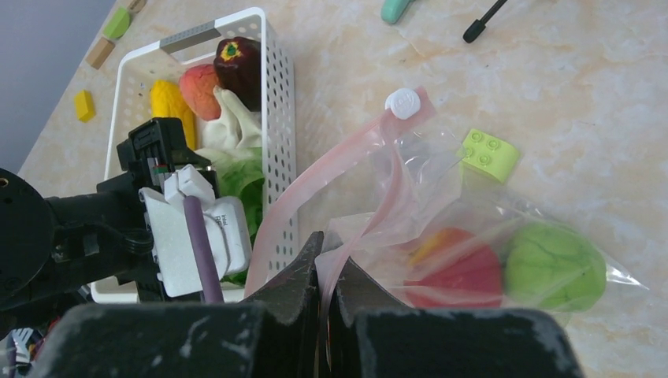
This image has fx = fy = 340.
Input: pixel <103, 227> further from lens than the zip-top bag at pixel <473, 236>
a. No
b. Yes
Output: a
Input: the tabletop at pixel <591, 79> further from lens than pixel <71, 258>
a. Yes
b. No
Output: a
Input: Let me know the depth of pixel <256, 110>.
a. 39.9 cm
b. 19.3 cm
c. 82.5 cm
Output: a
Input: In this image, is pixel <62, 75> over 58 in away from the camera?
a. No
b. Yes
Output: a
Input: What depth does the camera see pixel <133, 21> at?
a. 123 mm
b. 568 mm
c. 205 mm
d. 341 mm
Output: b
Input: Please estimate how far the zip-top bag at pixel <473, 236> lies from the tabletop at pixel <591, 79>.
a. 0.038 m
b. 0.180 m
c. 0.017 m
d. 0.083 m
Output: b
